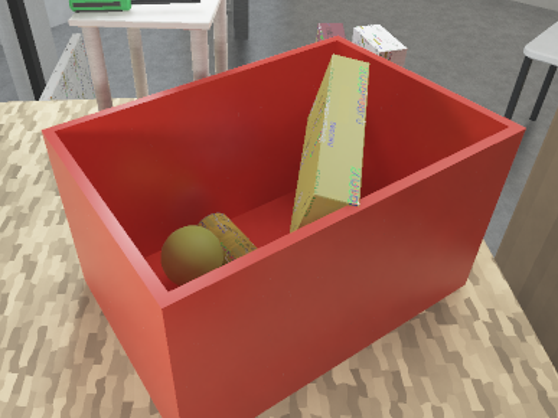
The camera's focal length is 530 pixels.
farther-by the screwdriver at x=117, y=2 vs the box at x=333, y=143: 10.6 cm.
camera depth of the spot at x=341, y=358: 57.0 cm.
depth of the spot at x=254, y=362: 46.3 cm.
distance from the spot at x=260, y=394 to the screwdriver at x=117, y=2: 43.5 cm.
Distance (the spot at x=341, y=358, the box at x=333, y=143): 23.7 cm.
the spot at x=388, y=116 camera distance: 64.6 cm.
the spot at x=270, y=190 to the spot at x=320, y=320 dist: 29.1 cm.
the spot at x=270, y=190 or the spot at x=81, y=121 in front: The spot at x=81, y=121.
